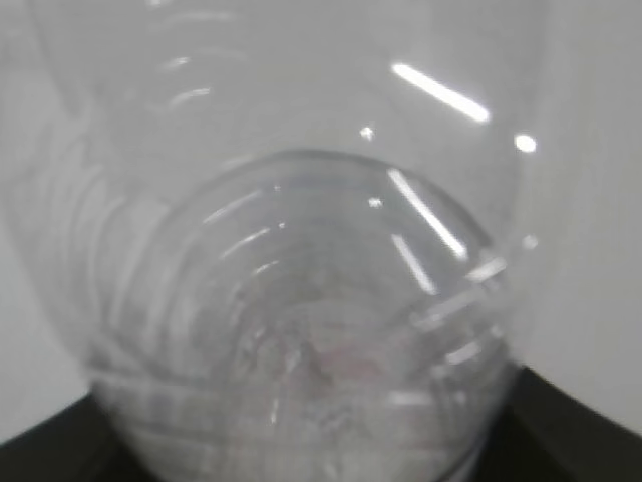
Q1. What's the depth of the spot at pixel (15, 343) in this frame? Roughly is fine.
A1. Roughly 33 cm from the viewpoint.

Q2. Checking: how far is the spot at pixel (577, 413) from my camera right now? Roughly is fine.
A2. Somewhere near 7 cm.

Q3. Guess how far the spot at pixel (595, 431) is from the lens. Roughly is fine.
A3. 7 cm from the camera.

